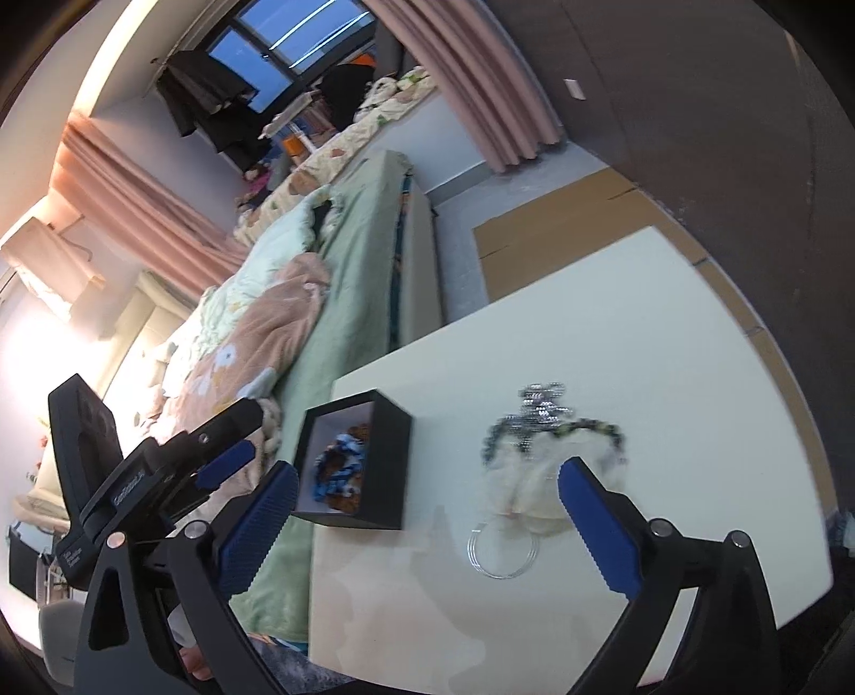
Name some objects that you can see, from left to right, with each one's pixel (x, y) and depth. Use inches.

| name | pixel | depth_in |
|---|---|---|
| pink blanket | [274, 329] | 24.0 |
| black box | [351, 456] | 12.2 |
| bed | [359, 323] | 22.9 |
| brown cardboard sheet | [517, 248] | 43.3 |

